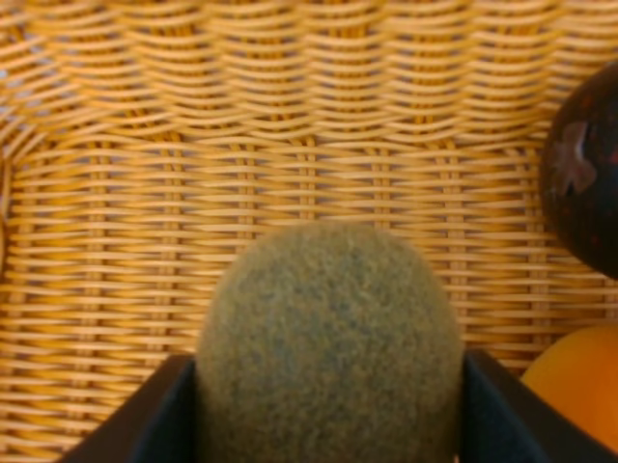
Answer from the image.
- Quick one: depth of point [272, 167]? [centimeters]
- That's 22.0cm.
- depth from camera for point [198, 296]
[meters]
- Somewhere near 0.212m.
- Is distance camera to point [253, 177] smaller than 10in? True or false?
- True
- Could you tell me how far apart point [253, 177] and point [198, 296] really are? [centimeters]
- Around 4.8cm, point to point.
